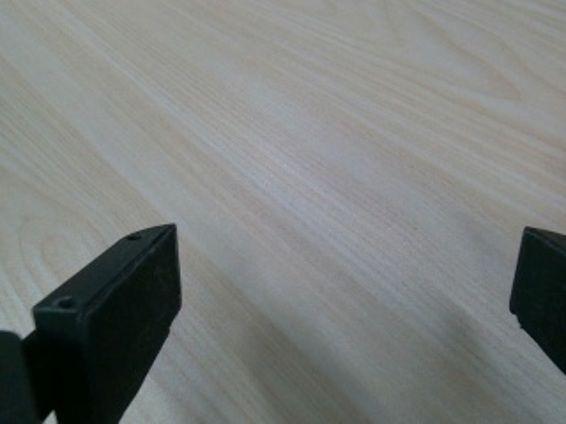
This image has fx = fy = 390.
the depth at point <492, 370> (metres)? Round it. About 0.11 metres.
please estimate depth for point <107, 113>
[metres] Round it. About 0.17 metres.
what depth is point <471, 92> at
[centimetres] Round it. About 15 centimetres.
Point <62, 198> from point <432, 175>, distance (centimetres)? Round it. About 14 centimetres.
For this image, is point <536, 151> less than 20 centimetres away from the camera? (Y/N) Y.
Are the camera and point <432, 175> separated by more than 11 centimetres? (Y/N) Y.
